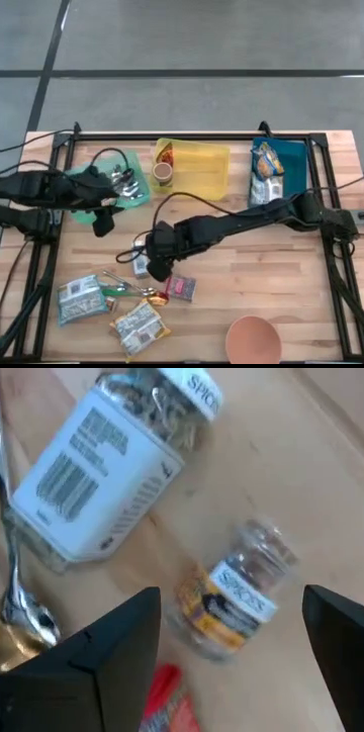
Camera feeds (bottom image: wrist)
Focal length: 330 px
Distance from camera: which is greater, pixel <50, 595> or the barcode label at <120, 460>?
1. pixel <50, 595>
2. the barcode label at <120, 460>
1
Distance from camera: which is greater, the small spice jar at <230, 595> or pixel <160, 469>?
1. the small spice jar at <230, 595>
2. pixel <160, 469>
2
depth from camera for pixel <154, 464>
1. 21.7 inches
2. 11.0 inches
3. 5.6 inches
3
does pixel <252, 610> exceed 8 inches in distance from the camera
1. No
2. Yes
1
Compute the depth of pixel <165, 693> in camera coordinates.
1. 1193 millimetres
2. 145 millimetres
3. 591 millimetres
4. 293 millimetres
2
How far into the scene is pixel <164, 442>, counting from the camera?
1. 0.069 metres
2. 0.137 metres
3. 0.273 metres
2
